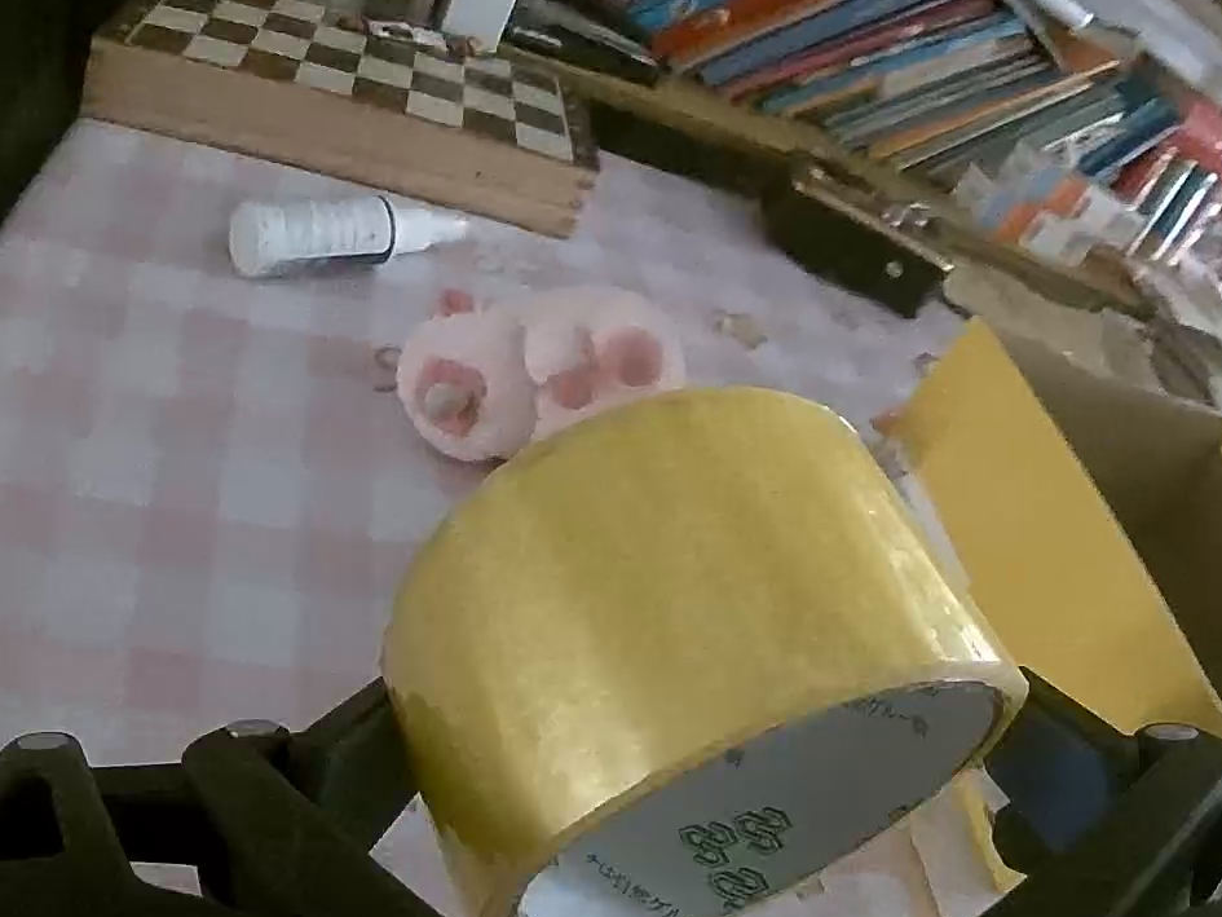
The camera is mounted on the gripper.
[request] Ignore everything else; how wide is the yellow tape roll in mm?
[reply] 66 millimetres
